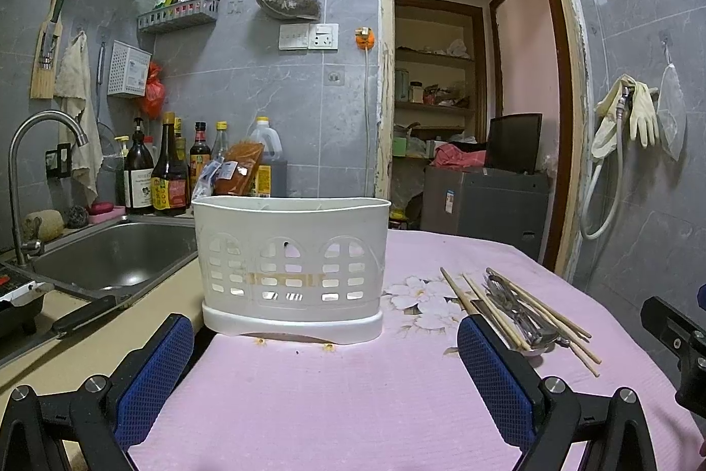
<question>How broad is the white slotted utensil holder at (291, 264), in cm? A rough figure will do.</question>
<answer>Around 18cm, I'd say.</answer>
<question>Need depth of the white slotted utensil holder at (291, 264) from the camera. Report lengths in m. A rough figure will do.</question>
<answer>Close to 0.27m.</answer>
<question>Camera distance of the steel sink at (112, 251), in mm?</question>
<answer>Maybe 630mm.</answer>
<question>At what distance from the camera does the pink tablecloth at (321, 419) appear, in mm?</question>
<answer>Its depth is about 187mm.</answer>
